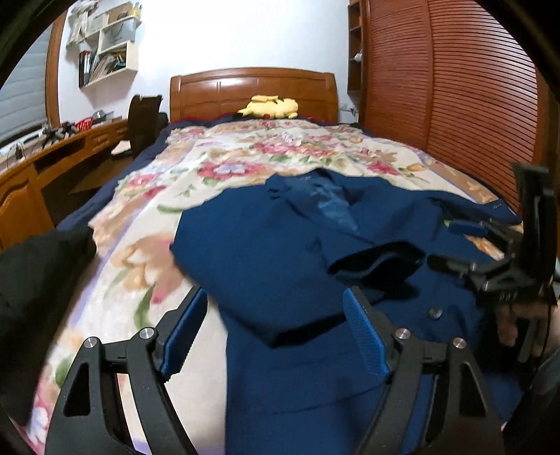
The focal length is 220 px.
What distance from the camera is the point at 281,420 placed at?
4.59 inches

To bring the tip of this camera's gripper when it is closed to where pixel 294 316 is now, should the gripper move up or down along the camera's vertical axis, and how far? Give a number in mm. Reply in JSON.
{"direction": "down", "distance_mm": 43}

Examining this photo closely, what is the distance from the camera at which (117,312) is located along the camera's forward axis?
198 mm

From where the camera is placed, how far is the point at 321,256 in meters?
0.26

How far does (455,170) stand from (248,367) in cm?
90.9

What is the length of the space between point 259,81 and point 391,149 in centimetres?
121.3

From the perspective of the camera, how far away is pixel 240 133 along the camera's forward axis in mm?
1132

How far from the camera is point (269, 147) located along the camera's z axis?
0.86 metres

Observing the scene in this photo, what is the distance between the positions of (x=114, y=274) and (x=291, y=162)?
59.4 centimetres

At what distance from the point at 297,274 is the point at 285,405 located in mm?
140

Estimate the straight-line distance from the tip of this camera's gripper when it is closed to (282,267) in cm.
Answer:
11.6

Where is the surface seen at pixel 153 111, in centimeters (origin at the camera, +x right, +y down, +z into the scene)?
(-75.0, -76.2, 102.0)

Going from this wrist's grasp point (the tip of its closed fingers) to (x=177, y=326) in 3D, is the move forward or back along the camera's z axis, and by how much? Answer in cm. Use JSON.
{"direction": "back", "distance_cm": 5.6}

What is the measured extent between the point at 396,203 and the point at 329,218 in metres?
0.15

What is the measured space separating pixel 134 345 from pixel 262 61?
76.93 inches

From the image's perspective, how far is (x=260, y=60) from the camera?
1.34 m

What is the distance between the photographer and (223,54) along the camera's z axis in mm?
1261

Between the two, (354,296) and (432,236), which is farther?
(432,236)

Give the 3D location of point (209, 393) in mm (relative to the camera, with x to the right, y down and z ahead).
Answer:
(-55, 134, 140)

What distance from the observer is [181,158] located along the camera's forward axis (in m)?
0.77

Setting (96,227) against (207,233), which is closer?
(207,233)

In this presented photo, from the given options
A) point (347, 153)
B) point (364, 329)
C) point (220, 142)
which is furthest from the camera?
point (220, 142)

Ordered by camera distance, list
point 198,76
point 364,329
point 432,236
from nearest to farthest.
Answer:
point 364,329, point 432,236, point 198,76

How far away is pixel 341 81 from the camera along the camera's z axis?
1517mm

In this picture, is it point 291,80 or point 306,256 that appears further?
point 291,80

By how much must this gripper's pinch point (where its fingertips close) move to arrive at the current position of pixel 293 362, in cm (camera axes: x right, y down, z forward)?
(1.7, 7.6, 3.4)

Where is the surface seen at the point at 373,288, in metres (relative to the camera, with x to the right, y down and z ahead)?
(0.109, 0.059, 0.216)
